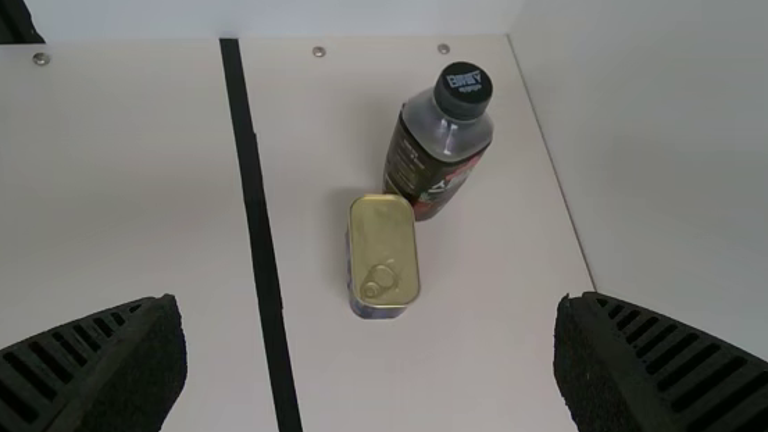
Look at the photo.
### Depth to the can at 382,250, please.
Approximately 0.454 meters

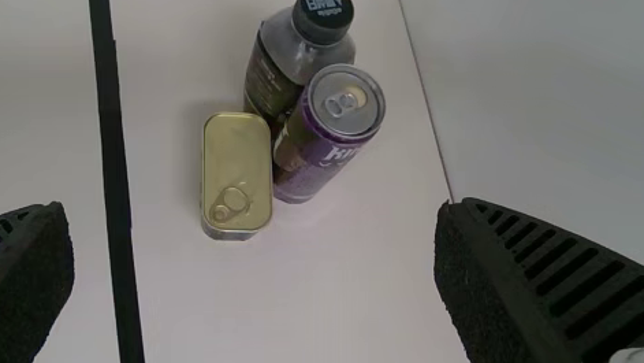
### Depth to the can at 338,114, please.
Approximately 0.351 meters

